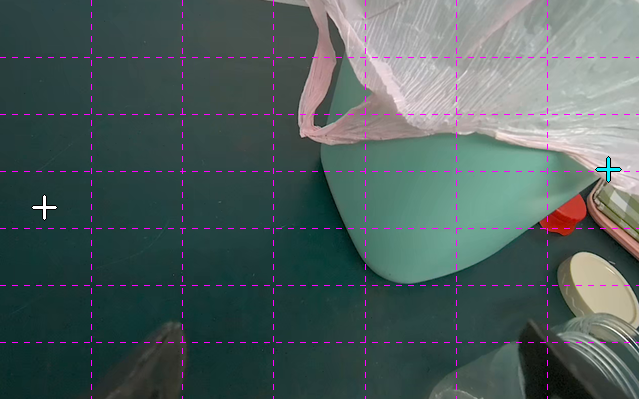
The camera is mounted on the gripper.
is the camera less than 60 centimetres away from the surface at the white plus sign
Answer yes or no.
Yes
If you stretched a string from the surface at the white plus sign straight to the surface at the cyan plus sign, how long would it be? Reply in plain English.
Close to 37.8 centimetres.
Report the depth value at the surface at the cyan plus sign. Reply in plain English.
It's about 15.5 centimetres away.
